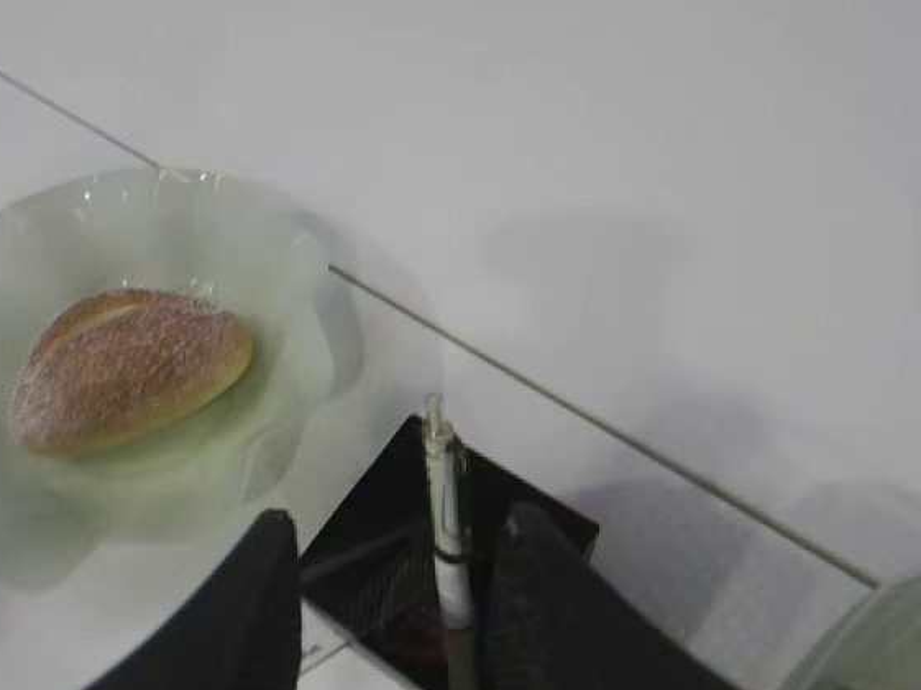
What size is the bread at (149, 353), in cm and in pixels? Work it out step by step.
True size ≈ 10.9 cm
Opposite edges: (9, 409), (237, 318)
Apparent size = sqrt((237 - 9)^2 + (409 - 318)^2) = 245 px
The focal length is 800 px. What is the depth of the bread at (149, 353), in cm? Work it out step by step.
Depth = focal length * true size / apparent size = 800 * 10.9 / 245 = 35.6 cm
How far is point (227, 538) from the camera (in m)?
0.373
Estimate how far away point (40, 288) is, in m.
0.427
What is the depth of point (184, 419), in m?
0.399
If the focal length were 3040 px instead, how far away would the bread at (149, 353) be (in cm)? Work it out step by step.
Depth = focal length * true size / apparent size = 3040 * 10.9 / 245 = 135.2 cm
